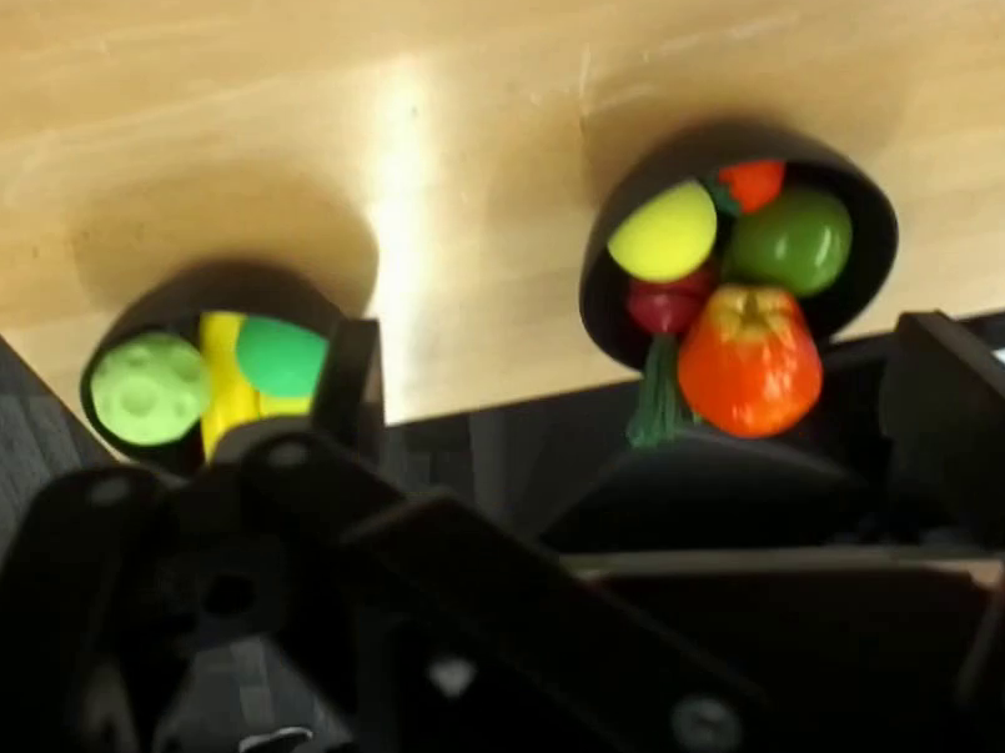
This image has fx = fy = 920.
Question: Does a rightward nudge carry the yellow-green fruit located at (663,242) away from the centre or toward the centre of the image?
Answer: away from the centre

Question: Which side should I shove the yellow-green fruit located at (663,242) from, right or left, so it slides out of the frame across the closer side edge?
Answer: left

